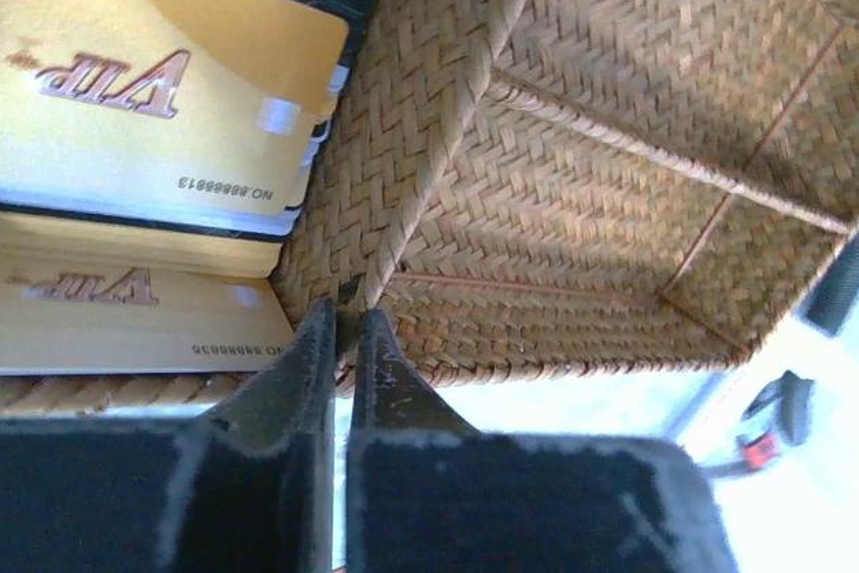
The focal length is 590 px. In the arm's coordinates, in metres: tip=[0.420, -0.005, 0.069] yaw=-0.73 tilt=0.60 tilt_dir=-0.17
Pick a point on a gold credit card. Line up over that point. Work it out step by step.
Gold credit card: pixel (108, 76)
Going straight down, the gripper lands at: (319, 274)
Gap right in the image ~ -0.040 m
Gap up in the image ~ 0.057 m
Image right, in the arm's axes = (cos(yaw), sin(yaw)) = (cos(-0.73), sin(-0.73)) = (0.745, -0.667)
Image up, in the arm's axes = (-sin(yaw), cos(yaw)) = (0.667, 0.745)
Move = gap right * image right + gap up * image up = -0.040 * (0.745, -0.667) + 0.057 * (0.667, 0.745) = (0.008, 0.069) m
Goal = tip + move = (0.420, -0.005) + (0.008, 0.069) = (0.428, 0.064) m
Length of the move = sqrt(0.008**2 + 0.069**2) = 0.069 m
Lined up to begin with (within 0.02 m)? 0.069 >= 0.02, so no
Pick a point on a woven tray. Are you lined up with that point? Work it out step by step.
Woven tray: pixel (652, 89)
Going straight down, the gripper lands at: (319, 274)
Gap right in the image ~ 0.147 m
Gap up in the image ~ 0.025 m
Image right, in the arm's axes = (cos(yaw), sin(yaw)) = (cos(-0.73), sin(-0.73)) = (0.745, -0.667)
Image up, in the arm's axes = (-sin(yaw), cos(yaw)) = (0.667, 0.745)
Move = gap right * image right + gap up * image up = 0.147 * (0.745, -0.667) + 0.025 * (0.667, 0.745) = (0.126, -0.079) m
Goal = tip + move = (0.420, -0.005) + (0.126, -0.079) = (0.546, -0.084) m
Length of the move = sqrt(0.126**2 + (-0.079)**2) = 0.149 m
Lined up (within 0.02 m)? 0.149 >= 0.02, so no
